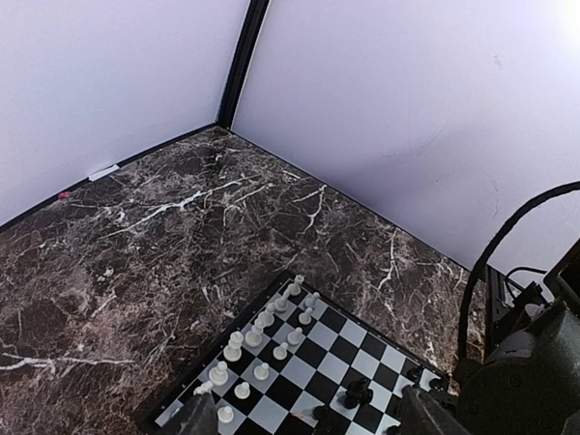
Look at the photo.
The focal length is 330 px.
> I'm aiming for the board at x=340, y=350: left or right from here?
right
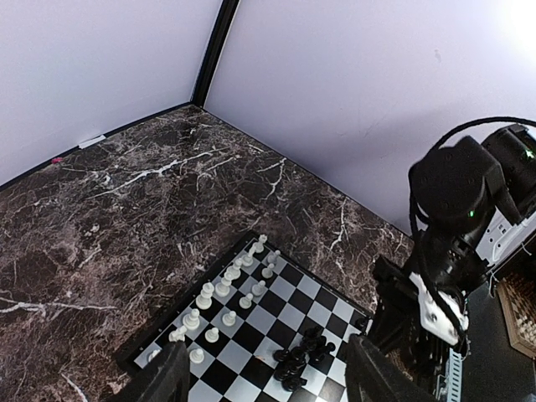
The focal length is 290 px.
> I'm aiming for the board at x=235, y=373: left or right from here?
left
